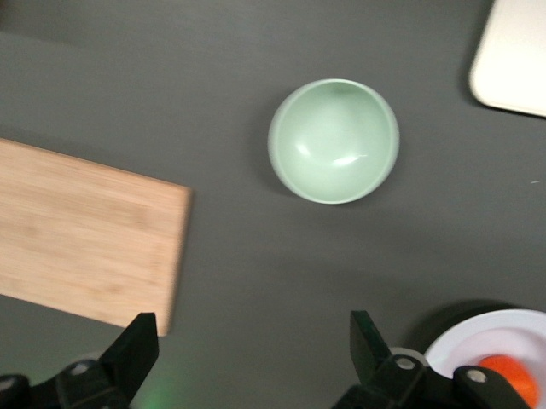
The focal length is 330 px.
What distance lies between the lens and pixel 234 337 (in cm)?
50.2

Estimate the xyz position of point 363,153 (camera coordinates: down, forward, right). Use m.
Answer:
(-0.066, 0.400, 0.107)

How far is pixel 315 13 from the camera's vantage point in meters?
0.375

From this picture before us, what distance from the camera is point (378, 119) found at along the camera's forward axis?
0.369 m

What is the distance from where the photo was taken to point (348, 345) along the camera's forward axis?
0.489 m

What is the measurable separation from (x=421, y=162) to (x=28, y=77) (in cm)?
51.2

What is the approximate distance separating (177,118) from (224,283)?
23.7cm

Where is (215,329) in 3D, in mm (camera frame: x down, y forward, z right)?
(184, 501, -91)

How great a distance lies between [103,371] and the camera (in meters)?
0.105

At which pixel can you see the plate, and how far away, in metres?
(503, 333), 0.448 metres

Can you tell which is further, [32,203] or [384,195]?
[32,203]

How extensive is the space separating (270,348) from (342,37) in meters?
0.438

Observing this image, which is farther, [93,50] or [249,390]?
[249,390]

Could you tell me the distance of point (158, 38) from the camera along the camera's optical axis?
0.397 meters

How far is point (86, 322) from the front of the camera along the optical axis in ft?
1.701

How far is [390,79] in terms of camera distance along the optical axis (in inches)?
15.23

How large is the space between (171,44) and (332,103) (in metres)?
0.207

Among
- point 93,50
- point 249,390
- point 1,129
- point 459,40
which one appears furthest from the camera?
point 249,390
